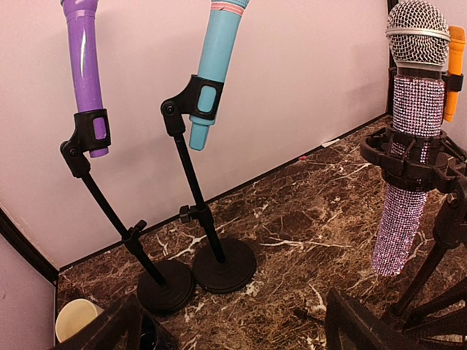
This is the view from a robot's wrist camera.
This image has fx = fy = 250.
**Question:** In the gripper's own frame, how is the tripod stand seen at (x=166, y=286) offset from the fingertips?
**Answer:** left: 11.1cm, down: 25.0cm, forward: 22.4cm

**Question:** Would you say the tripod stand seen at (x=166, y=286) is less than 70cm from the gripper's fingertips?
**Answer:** yes

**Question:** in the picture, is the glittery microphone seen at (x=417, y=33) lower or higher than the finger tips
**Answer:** higher

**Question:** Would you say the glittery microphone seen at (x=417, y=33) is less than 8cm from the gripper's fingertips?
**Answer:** no

